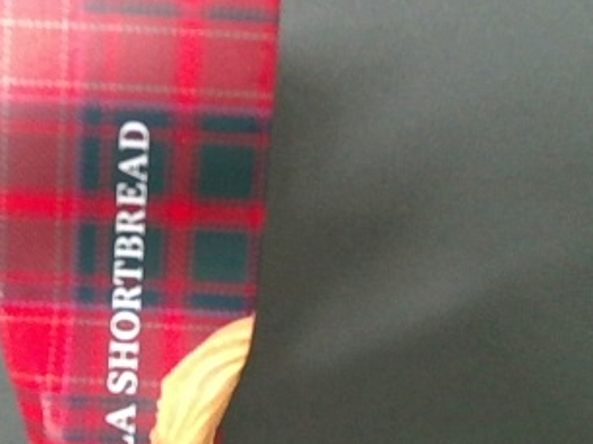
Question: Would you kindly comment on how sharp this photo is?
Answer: The photo is somewhat soft and blurry, although the large white lettering can still be read.

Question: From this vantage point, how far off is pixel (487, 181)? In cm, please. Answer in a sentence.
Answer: The distance from the camera to pixel (487, 181) is 23.2 cm.

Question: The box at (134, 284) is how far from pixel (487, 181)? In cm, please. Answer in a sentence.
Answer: Going straight from pixel (487, 181) to the box at (134, 284) covers 15.2 cm.

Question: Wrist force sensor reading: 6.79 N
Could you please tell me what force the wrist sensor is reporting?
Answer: The wrist force sensor is reporting 6.79 N.

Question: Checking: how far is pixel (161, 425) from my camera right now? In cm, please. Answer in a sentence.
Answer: Along the camera's viewing axis, pixel (161, 425) is 10.5 cm out.

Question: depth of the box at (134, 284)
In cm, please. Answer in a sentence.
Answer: From where the picture was taken, the box at (134, 284) is about 10.3 cm away.

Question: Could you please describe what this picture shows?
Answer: It shows part of a red and green tartan package with the word "SHORTBREAD" in white letters running sideways and a yellowish shape printed near the bottom, against a plain dark grey background.

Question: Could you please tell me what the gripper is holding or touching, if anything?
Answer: No gripper is visible

